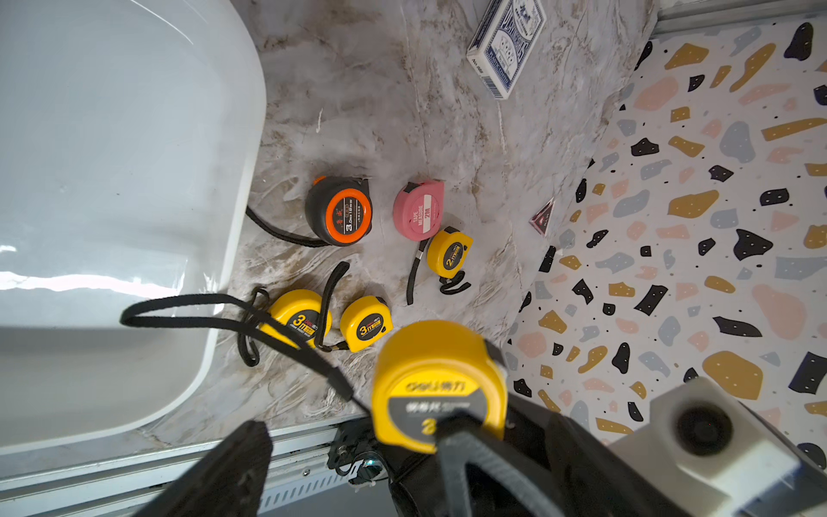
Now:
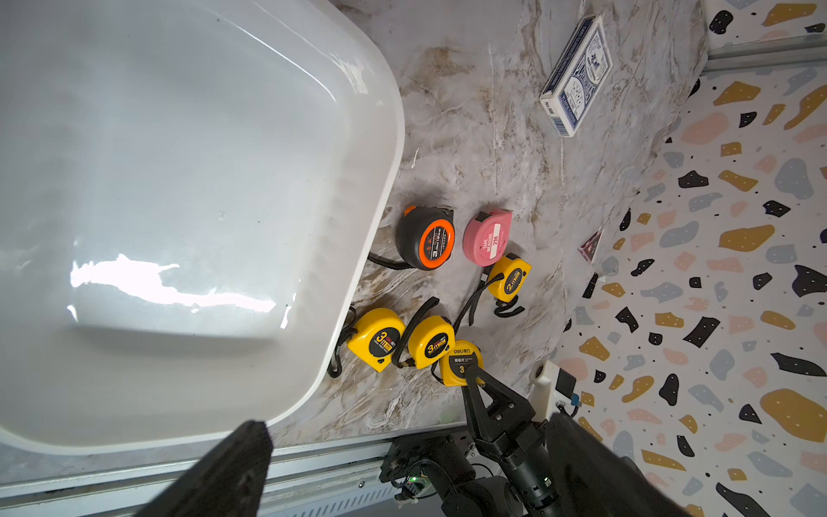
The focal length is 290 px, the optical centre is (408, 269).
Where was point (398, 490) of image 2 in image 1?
[353, 475]
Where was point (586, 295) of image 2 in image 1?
[543, 269]
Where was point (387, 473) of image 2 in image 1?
[335, 459]
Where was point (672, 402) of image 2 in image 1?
[624, 370]
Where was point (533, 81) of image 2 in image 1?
[457, 35]
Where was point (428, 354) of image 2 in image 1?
[361, 337]
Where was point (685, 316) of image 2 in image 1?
[636, 285]
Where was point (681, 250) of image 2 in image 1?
[633, 219]
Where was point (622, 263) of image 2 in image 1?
[578, 236]
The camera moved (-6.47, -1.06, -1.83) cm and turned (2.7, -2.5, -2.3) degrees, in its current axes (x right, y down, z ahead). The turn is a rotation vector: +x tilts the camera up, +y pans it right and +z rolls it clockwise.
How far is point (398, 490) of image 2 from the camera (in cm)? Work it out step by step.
Match in image 1: (353, 475)
Lens distortion: small, but non-square pixels can throw off triangulation
Depth by eye ≈ 46.0 cm
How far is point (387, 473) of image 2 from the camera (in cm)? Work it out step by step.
Match in image 1: (335, 459)
Lens distortion: small, but non-square pixels can throw off triangulation
Depth by eye ≈ 41.0 cm
